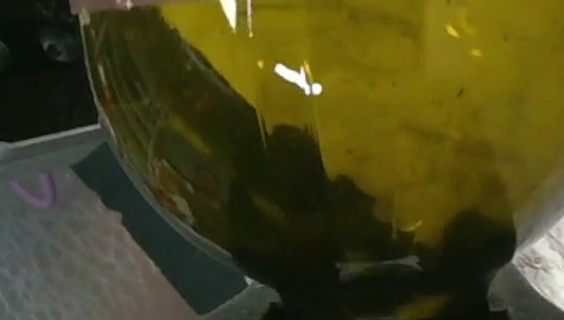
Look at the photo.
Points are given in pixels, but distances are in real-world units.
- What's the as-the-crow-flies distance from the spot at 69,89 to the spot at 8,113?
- 1.4 cm
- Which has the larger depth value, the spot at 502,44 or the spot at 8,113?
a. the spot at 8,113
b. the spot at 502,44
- a
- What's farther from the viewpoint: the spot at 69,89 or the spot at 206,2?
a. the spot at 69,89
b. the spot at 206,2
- a
